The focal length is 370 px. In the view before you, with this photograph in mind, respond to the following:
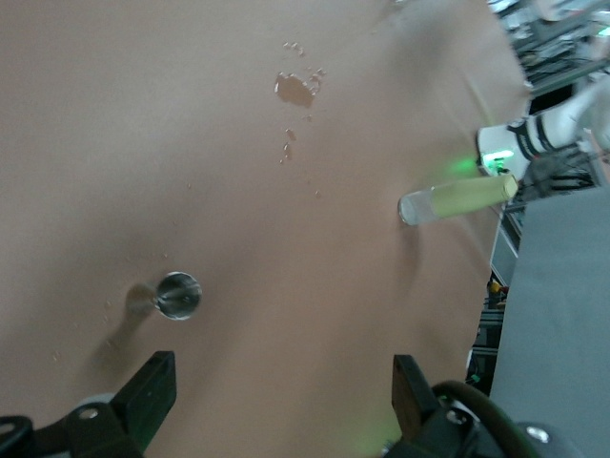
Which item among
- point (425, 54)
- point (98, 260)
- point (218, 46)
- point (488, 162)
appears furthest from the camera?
point (488, 162)

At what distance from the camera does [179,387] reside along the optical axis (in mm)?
469

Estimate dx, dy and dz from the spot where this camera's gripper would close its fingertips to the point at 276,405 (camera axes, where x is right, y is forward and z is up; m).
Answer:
(-0.036, 0.392, -0.199)

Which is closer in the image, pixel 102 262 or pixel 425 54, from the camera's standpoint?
pixel 102 262

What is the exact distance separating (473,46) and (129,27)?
1.20 m

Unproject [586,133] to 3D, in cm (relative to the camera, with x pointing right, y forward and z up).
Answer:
(74.0, 97.2, 26.5)

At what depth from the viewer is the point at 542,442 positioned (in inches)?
3.66

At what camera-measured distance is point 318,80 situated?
28.87 inches

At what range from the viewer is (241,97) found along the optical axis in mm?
606

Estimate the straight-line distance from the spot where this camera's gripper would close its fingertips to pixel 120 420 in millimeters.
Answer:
71

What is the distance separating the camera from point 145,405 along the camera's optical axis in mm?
124

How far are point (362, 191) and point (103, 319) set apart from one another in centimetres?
52.4

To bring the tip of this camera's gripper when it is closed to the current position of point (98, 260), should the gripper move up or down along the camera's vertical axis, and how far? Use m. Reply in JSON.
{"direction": "up", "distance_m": 0.029}

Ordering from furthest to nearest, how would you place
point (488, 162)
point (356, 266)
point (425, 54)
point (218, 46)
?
point (488, 162)
point (425, 54)
point (356, 266)
point (218, 46)

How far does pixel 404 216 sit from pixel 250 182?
1.310ft

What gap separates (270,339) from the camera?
567mm

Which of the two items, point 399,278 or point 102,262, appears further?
point 399,278

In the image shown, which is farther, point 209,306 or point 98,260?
point 209,306

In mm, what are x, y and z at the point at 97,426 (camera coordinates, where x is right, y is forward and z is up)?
(-57, 99, -52)

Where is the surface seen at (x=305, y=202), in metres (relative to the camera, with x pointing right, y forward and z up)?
(-0.004, 0.659, 0.054)

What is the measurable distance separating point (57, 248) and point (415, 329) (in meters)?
0.68

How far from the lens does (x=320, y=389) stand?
614mm

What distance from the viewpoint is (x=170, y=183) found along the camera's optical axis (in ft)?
1.66

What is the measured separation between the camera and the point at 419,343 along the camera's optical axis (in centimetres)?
80.7

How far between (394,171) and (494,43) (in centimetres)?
98.2

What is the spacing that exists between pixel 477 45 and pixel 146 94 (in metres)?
1.26

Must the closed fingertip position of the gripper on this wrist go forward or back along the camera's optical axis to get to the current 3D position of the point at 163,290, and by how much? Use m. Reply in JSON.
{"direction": "forward", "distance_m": 0.204}
